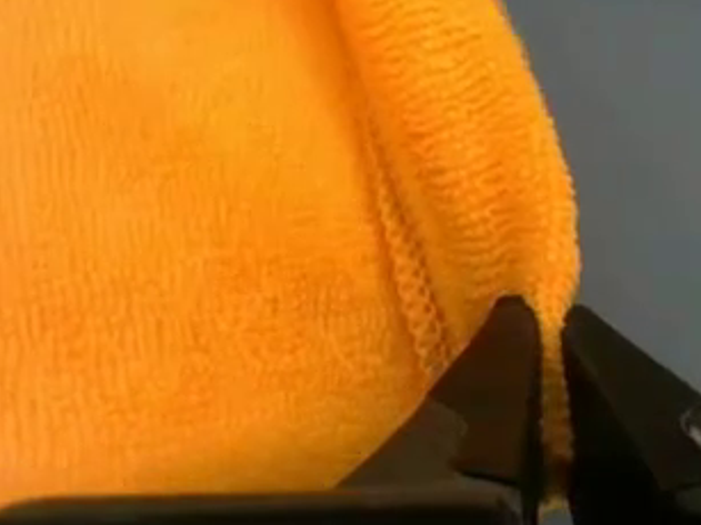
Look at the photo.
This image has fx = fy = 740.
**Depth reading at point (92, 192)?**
0.106 m

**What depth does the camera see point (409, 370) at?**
0.106 m

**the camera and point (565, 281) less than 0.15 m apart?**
Yes

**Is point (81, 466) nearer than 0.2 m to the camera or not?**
Yes

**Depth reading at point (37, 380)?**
0.099 m

